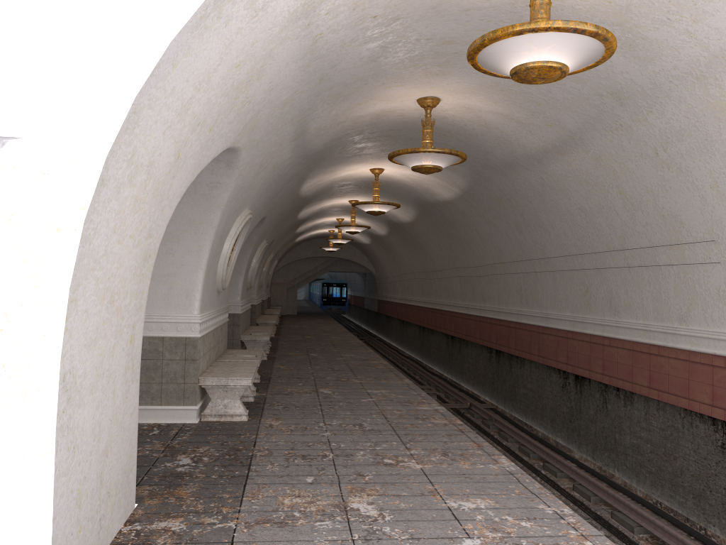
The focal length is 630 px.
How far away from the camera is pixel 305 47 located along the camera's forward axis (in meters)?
4.87

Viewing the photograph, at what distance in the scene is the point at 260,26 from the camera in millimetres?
3867

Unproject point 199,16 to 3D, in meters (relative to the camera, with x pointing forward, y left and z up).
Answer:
(3.05, 0.79, 1.24)

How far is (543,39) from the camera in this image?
4039 mm

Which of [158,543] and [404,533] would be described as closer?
[158,543]

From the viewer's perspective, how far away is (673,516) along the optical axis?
7.46 m

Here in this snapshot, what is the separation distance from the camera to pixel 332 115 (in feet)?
25.3

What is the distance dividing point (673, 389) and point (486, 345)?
284 inches

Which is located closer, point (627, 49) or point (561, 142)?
point (627, 49)

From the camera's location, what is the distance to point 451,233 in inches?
612

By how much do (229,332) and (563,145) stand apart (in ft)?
26.0

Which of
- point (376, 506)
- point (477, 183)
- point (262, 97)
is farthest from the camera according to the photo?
point (477, 183)

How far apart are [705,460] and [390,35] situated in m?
5.71

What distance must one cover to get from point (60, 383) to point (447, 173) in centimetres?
975

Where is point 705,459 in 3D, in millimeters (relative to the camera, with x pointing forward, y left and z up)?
(7031, -3826, -2089)

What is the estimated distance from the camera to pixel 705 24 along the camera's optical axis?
15.8ft

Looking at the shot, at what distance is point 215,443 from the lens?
6245 millimetres

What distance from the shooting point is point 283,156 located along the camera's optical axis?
322 inches

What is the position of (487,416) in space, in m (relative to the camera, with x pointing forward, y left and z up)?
(12.42, -2.46, -2.84)

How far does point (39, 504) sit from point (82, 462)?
156 centimetres

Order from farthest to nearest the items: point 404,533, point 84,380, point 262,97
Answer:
1. point 262,97
2. point 404,533
3. point 84,380

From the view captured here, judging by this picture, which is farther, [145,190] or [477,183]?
[477,183]

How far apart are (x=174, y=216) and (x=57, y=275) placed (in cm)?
251
